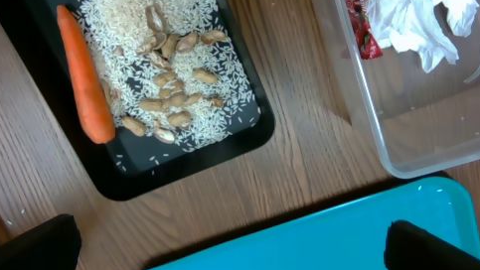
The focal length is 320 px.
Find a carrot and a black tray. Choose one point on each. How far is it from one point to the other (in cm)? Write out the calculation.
Carrot: pixel (94, 114), depth ≈ 30.9 cm
Black tray: pixel (28, 22), depth ≈ 30.2 cm
Difference in the image plane ≈ 10.7 cm
Depth difference = 30.9 - 30.2 = 0.7 cm
Total distance = √(difference in the image plane² + depth difference²) = √(10.7² + 0.7²) = 10.7 cm
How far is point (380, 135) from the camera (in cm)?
24.8
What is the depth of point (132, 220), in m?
0.367
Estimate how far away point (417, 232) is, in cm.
8.2
